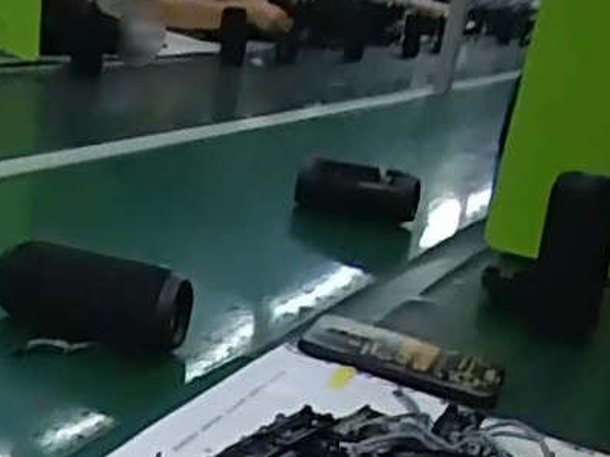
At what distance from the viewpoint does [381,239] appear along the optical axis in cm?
116.7

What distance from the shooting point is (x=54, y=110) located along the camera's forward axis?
1812 mm

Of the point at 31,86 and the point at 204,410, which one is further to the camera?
the point at 31,86

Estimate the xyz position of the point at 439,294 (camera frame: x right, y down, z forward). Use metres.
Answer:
(0.135, 0.066, 0.938)

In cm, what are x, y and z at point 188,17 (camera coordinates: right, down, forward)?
(-28.5, -51.6, 231.5)

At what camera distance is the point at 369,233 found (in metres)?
1.164

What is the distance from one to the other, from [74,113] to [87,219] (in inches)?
23.76

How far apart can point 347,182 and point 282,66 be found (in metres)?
1.175

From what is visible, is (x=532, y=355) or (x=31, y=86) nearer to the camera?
(x=532, y=355)

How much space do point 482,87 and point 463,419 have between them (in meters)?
1.879

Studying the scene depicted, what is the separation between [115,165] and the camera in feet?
4.365

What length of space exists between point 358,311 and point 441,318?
0.089m

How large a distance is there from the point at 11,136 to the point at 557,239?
3.747 feet

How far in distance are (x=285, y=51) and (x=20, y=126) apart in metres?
0.782

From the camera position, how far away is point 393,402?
68.3cm

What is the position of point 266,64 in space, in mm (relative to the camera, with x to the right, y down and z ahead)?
(-93, -396, 2289)

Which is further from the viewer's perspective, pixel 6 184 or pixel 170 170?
pixel 170 170

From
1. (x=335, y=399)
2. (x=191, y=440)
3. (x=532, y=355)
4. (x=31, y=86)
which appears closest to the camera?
(x=191, y=440)

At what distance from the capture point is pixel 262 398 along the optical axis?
25.73 inches

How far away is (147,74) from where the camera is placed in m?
2.103

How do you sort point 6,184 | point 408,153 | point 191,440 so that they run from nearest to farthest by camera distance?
point 191,440 → point 6,184 → point 408,153

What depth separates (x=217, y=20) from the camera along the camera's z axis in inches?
90.10

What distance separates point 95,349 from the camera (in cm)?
72.0
